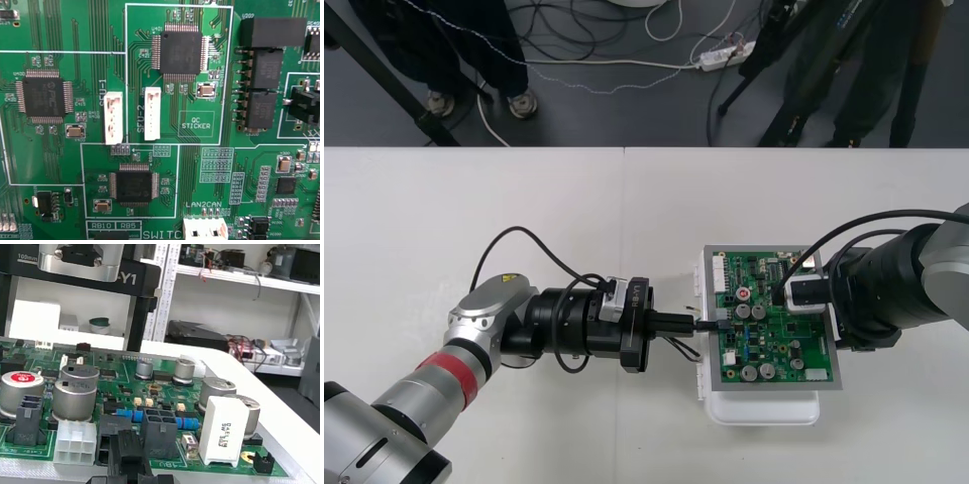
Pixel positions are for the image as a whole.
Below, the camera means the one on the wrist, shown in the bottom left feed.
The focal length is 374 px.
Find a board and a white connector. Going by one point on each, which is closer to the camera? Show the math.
Board: pixel (155, 396), depth ≈ 21.7 cm
White connector: pixel (75, 454), depth ≈ 13.8 cm
Depths: 13.8 < 21.7
Closer to the camera: white connector
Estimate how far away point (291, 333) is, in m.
3.144
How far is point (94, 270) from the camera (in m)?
0.193
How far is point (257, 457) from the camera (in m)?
0.159
